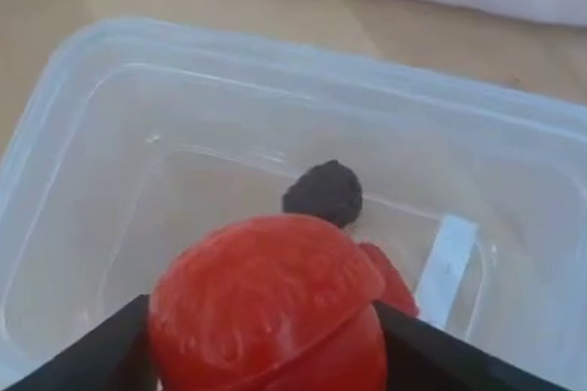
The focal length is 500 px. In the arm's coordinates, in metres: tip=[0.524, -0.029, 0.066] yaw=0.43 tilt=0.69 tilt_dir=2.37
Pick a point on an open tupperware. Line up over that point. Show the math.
Open tupperware: pixel (112, 165)
Going straight down, the gripper lands at: (268, 325)
Offset right in the image ≈ -0.066 m
Offset up in the image ≈ 0.065 m
Image right, in the arm's axes = (cos(yaw), sin(yaw)) = (cos(0.43), sin(0.43)) = (0.909, 0.417)
Image up, in the arm's axes = (-sin(yaw), cos(yaw)) = (-0.417, 0.909)
Move = offset right × image right + offset up × image up = -0.066 × (0.909, 0.417) + 0.065 × (-0.417, 0.909) = (-0.087, 0.032) m
New position = tip + move = (0.524, -0.029) + (-0.087, 0.032) = (0.437, 0.003) m
Distance to move = √((-0.087)² + 0.032²) = 0.093 m
Already lined up (within 0.02 m)? 0.093 ≥ 0.02, so no
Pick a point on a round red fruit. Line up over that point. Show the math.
Round red fruit: pixel (266, 344)
Going straight down, the gripper lands at: (268, 325)
Offset right in the image ≈ 0.006 m
Offset up in the image ≈ -0.006 m
Image right, in the arm's axes = (cos(yaw), sin(yaw)) = (cos(0.43), sin(0.43)) = (0.909, 0.417)
Image up, in the arm's axes = (-sin(yaw), cos(yaw)) = (-0.417, 0.909)
Move = offset right × image right + offset up × image up = 0.006 × (0.909, 0.417) + (-0.006) × (-0.417, 0.909) = (0.008, -0.003) m
New position = tip + move = (0.524, -0.029) + (0.008, -0.003) = (0.532, -0.032) m
Distance to move = √(0.008² + (-0.003)²) = 0.009 m
Already lined up (within 0.02 m)? 0.009 < 0.02, so yes
